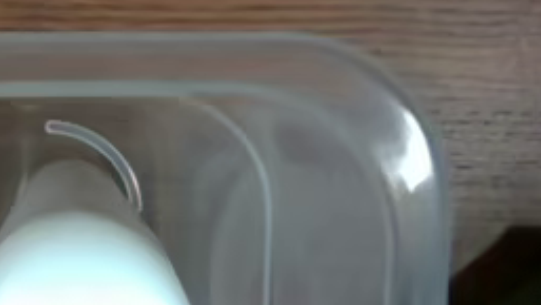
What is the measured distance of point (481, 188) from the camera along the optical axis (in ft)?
0.663

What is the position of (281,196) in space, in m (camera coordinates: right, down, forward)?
(0.002, 0.011, 0.176)

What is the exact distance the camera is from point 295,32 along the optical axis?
177 millimetres

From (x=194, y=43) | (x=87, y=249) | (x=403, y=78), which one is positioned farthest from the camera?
(x=403, y=78)

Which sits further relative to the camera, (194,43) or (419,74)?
(419,74)

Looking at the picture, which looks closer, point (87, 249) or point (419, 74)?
point (87, 249)

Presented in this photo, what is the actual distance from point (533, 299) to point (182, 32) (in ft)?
0.369

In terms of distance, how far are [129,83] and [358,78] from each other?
5.7 cm

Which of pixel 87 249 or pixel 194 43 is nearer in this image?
pixel 87 249

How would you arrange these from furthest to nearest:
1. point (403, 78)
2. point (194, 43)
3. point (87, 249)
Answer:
point (403, 78)
point (194, 43)
point (87, 249)

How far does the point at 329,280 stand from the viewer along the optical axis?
18.4 cm

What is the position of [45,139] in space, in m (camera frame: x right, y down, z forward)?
(-0.054, -0.003, 0.158)

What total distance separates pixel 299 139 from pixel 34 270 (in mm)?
102

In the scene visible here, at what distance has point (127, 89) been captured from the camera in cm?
16.2

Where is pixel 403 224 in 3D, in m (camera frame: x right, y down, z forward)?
(0.033, 0.019, 0.189)

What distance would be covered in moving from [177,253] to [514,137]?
97 mm

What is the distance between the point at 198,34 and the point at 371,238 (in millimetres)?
69

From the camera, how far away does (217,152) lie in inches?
6.66

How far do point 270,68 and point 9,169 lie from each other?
0.068 metres

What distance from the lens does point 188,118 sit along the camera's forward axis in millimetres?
166

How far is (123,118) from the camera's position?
162 mm

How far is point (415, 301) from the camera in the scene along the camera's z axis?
0.193m

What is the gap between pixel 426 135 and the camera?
0.622 feet
